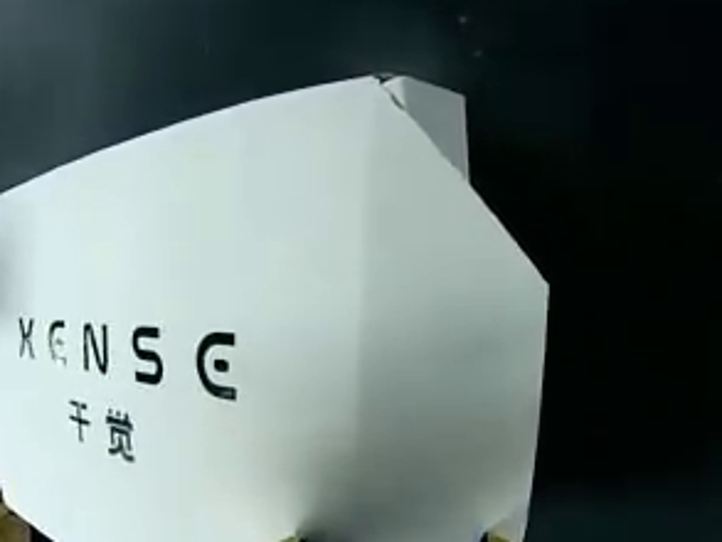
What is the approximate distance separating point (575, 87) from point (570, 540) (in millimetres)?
131

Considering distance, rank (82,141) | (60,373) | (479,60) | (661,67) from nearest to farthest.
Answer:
(661,67)
(479,60)
(60,373)
(82,141)

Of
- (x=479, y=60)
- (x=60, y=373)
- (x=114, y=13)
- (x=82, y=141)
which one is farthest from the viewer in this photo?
(x=82, y=141)

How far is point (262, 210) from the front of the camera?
11.5 cm

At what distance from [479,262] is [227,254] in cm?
5.7

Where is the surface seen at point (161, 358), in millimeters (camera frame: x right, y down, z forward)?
(-53, 21, 129)

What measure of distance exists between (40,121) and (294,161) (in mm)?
205

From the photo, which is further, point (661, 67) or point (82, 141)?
point (82, 141)

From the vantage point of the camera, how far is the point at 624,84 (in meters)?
0.106

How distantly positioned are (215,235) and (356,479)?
0.212ft

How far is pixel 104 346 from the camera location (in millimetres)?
143

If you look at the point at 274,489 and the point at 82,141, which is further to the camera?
the point at 82,141

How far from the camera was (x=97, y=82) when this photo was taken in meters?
0.200

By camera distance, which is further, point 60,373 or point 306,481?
point 60,373

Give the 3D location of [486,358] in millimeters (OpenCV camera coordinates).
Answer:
(25, 17, 101)

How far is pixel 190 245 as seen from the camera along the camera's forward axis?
0.124 metres

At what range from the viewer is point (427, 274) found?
0.102 m

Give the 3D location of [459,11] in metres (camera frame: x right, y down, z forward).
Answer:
(0.024, -0.069, 0.122)

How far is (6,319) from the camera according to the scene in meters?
0.187

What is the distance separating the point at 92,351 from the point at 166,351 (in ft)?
0.129

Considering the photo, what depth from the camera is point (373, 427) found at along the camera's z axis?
0.103 meters

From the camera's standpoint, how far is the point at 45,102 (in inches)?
8.90

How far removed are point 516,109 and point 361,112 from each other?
0.133ft
